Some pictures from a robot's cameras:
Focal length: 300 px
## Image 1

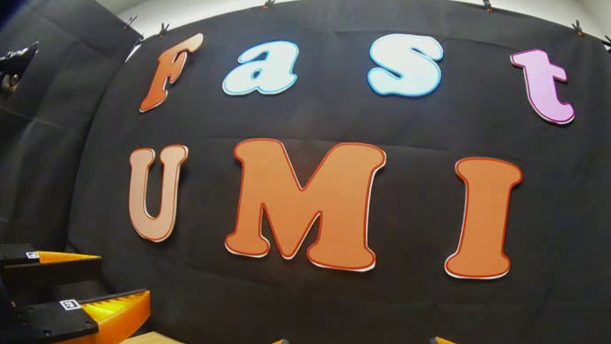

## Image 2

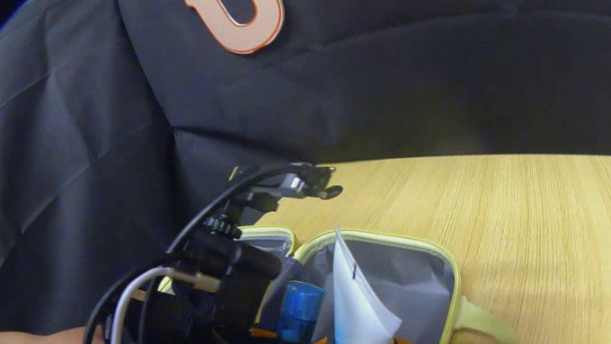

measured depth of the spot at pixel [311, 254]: 0.355 m
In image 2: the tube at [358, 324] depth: 0.104 m
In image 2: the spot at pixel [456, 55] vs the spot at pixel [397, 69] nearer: the spot at pixel [456, 55]
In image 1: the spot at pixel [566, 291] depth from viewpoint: 0.416 m
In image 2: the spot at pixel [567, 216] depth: 0.273 m
